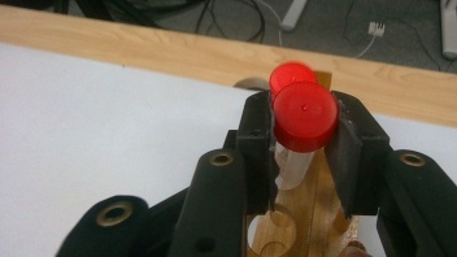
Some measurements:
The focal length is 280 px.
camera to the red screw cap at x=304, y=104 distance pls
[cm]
8.6 centimeters
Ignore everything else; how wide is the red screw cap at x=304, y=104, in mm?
19 millimeters
